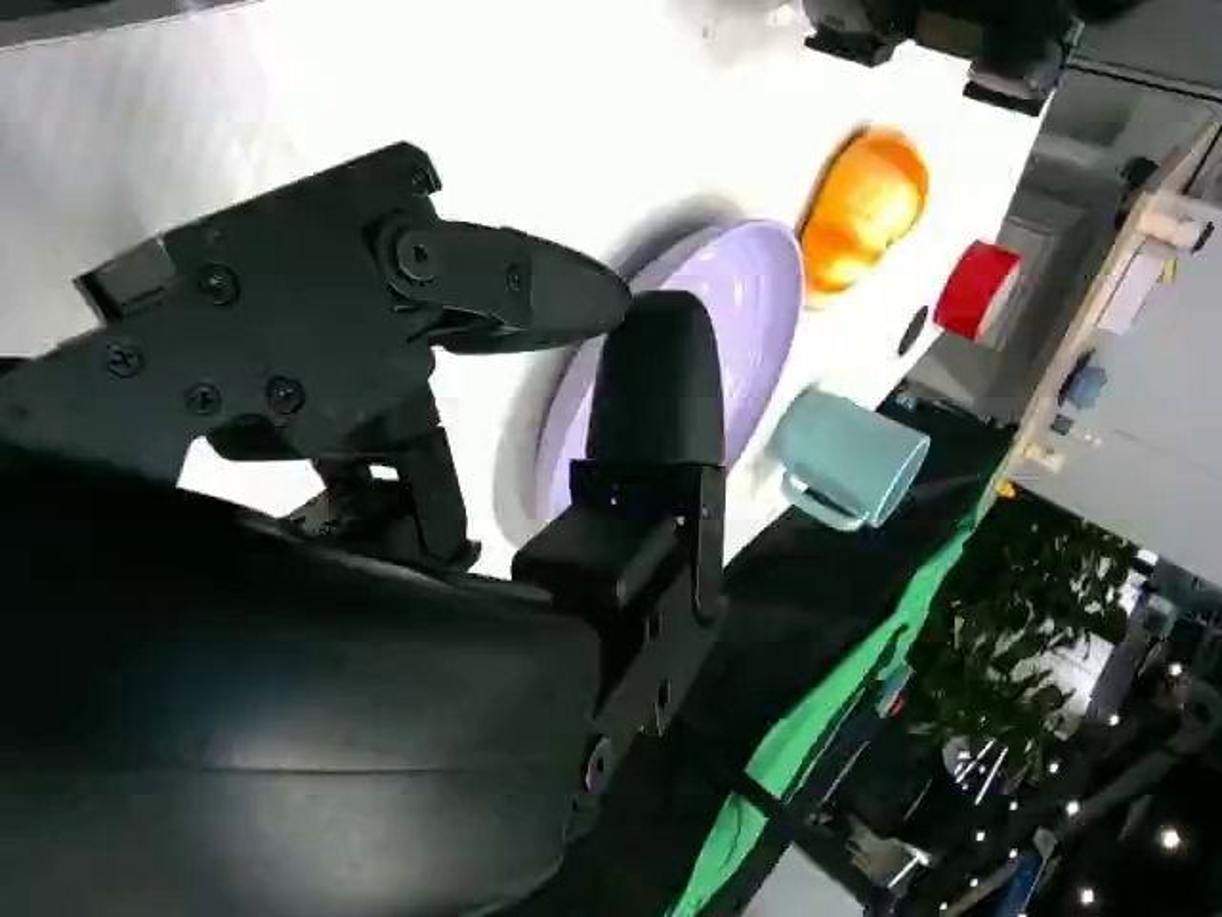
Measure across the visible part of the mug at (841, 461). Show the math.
True size: about 9.3 cm
Edges: (814, 517), (867, 409)
Apparent size = sqrt((867 - 814)^2 + (517 - 409)^2) = 120 px
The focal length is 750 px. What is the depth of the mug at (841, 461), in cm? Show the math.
Distance = focal length * true size / apparent size = 750 * 9.3 / 120 = 58.1 cm
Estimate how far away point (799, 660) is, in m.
0.974
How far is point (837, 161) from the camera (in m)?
0.413
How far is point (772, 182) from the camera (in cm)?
37.6
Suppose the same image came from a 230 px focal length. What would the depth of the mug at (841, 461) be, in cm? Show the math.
Distance = focal length * true size / apparent size = 230 * 9.3 / 120 = 17.8 cm
